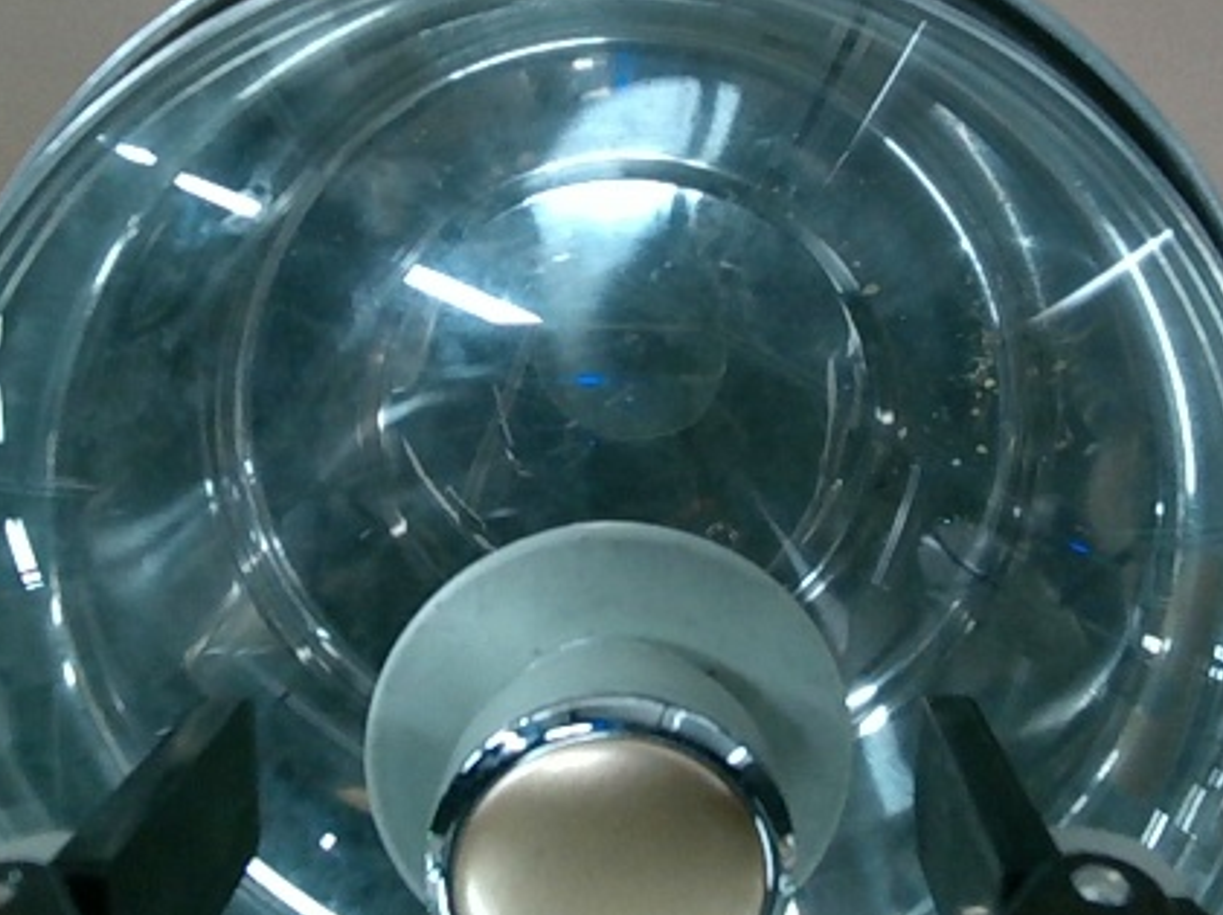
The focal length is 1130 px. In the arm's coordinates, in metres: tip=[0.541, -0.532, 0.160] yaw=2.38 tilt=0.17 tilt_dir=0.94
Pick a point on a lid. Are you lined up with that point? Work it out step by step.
Lid: pixel (530, 204)
Spot straight below the gripper: (589, 722)
Gap right in the image: about -0.007 m
Gap up in the image: about 0.073 m
Image right, in the arm's axes = (cos(yaw), sin(yaw)) = (cos(2.38), sin(2.38)) = (-0.724, 0.690)
Image up, in the arm's axes = (-sin(yaw), cos(yaw)) = (-0.690, -0.724)
Move = gap right * image right + gap up * image up = -0.007 * (-0.724, 0.690) + 0.073 * (-0.690, -0.724) = (-0.045, -0.058) m
Target = tip + move = (0.541, -0.532) + (-0.045, -0.058) = (0.496, -0.590) m
Length of the move = sqrt((-0.045)^2 + (-0.058)^2) = 0.073 m
Lined up (within 0.02 m)? 0.073 >= 0.02, so no
